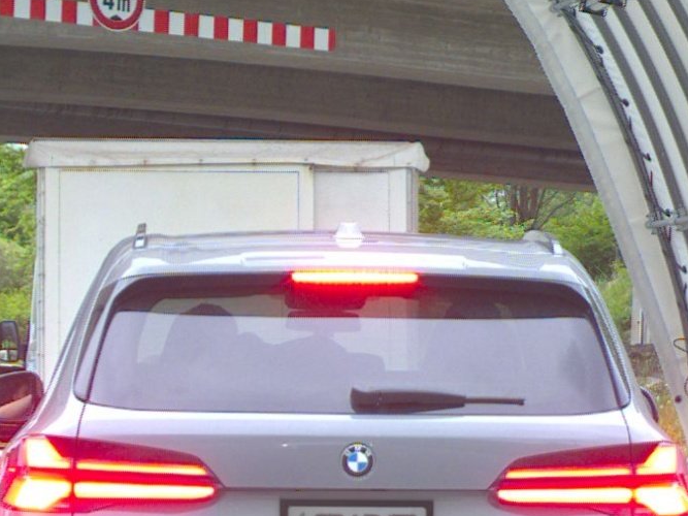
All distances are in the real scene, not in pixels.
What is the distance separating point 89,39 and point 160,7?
3.28 ft

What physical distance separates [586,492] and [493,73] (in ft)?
113

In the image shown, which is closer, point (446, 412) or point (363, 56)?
point (446, 412)

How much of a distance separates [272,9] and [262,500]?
31.9m

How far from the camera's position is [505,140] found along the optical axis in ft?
180

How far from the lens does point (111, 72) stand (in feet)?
149

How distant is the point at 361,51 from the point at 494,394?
32465 mm

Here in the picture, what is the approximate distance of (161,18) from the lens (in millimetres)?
39804

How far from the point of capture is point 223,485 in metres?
8.61

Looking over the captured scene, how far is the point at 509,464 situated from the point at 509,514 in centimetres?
12

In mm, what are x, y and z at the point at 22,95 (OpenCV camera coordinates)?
(-4103, -2063, 45598)

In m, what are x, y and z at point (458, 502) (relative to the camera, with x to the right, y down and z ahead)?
(0.28, 0.59, 8.55)

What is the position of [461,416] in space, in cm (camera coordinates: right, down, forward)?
(28, 38, 859)

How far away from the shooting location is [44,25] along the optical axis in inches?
1529

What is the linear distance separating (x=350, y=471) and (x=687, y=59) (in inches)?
666

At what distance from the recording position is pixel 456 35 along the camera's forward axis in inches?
1659

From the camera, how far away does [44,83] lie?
4482 centimetres

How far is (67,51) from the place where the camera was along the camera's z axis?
148 feet

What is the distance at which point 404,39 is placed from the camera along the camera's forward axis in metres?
41.7
